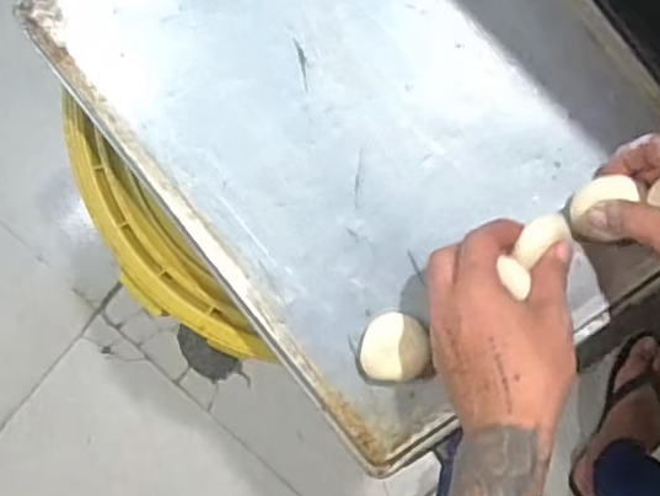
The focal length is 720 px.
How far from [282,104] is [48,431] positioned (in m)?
0.867

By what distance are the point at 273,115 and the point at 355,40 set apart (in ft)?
0.262

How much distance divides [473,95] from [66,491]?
101.2cm

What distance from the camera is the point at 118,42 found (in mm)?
537

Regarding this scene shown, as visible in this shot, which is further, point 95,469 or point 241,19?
point 95,469

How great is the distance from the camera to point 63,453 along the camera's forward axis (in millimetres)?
1183

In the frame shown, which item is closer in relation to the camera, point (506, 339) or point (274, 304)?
point (506, 339)

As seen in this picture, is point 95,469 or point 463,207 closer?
point 463,207

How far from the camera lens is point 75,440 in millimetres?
1179

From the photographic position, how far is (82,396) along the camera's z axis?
116.4cm

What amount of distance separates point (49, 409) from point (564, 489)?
816 millimetres

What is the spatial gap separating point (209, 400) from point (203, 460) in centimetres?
10.5

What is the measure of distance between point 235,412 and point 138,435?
0.540 ft

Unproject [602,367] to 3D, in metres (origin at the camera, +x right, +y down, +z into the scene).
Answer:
(0.408, 0.178, 1.086)

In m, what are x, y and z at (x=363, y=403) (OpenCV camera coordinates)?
(0.025, 0.118, 0.551)

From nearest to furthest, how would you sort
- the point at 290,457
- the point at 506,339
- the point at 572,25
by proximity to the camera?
the point at 506,339 → the point at 572,25 → the point at 290,457

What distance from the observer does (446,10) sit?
1.674 ft

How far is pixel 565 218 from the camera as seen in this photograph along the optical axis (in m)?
0.513

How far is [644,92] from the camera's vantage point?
498 millimetres

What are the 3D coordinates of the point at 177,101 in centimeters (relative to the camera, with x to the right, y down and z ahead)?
(-11.4, -10.9, 53.9)

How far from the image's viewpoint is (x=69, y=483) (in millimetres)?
1196

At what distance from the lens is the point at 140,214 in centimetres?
60.6

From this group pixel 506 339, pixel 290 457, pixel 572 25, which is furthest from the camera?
pixel 290 457
